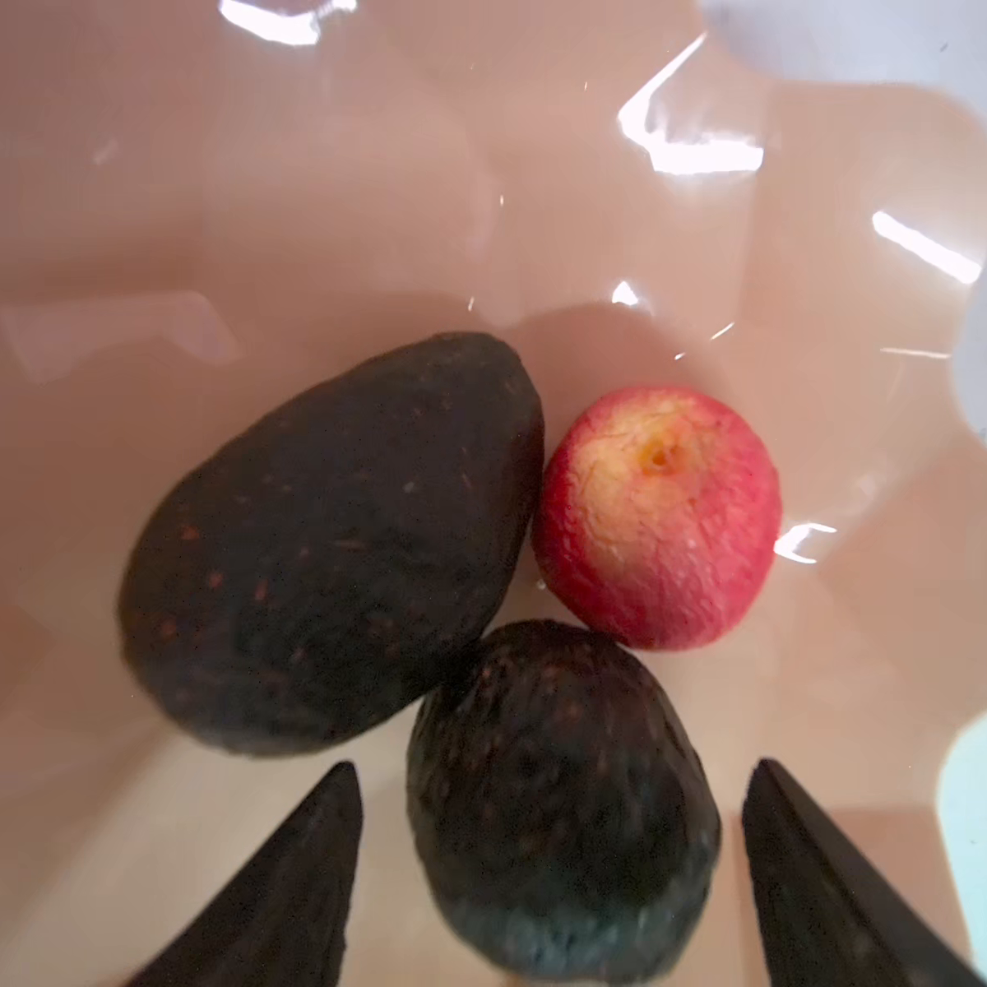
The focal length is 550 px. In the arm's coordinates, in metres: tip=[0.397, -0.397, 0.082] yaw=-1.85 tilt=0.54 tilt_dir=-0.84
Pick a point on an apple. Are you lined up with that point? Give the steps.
Apple: at (656, 525)
Where the gripper would land: (543, 804)
Offset right in the picture ≈ 0.024 m
Offset up in the picture ≈ 0.044 m
Picture right, in the arm's axes = (cos(yaw), sin(yaw)) = (cos(-1.85), sin(-1.85)) = (-0.276, -0.961)
Picture up, in the arm's axes = (-sin(yaw), cos(yaw)) = (0.961, -0.276)
Move = offset right × picture right + offset up × picture up = 0.024 × (-0.276, -0.961) + 0.044 × (0.961, -0.276) = (0.036, -0.035) m
Goal = tip + move = (0.397, -0.397) + (0.036, -0.035) = (0.433, -0.432) m
Distance to move = √(0.036² + (-0.035)²) = 0.050 m
Lined up (within 0.02 m)? 0.050 ≥ 0.02, so no
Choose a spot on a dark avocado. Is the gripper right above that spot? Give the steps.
Dark avocado: at (322, 563)
Where the gripper would land: (543, 804)
Offset right in the picture ≈ -0.035 m
Offset up in the picture ≈ 0.040 m
Picture right, in the arm's axes = (cos(yaw), sin(yaw)) = (cos(-1.85), sin(-1.85)) = (-0.276, -0.961)
Picture up, in the arm's axes = (-sin(yaw), cos(yaw)) = (0.961, -0.276)
Move = offset right × picture right + offset up × picture up = -0.035 × (-0.276, -0.961) + 0.040 × (0.961, -0.276) = (0.048, 0.023) m
Goal = tip + move = (0.397, -0.397) + (0.048, 0.023) = (0.445, -0.374) m
Distance to move = √(0.048² + 0.023²) = 0.053 m
Lined up (within 0.02 m)? 0.053 ≥ 0.02, so no
